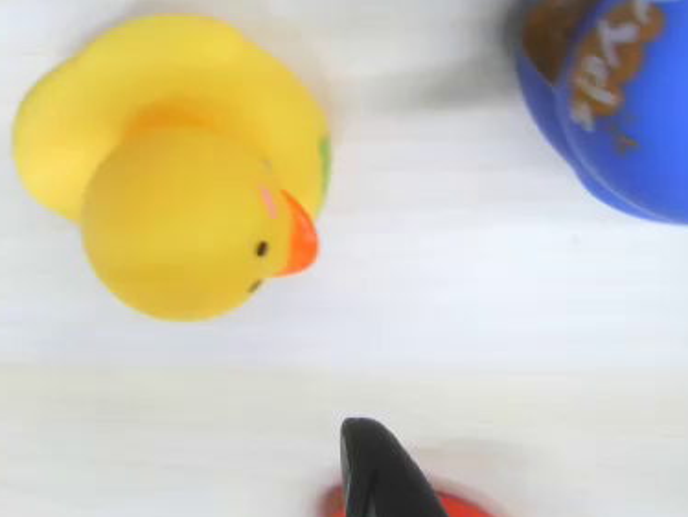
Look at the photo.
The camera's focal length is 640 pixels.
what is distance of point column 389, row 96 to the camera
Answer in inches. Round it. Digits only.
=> 6
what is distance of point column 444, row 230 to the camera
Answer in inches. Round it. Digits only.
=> 6
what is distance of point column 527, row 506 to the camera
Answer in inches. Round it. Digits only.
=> 7
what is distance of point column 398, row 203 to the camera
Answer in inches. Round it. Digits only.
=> 6
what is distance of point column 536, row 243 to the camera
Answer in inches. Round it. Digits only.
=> 6
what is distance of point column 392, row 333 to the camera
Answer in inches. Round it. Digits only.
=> 6
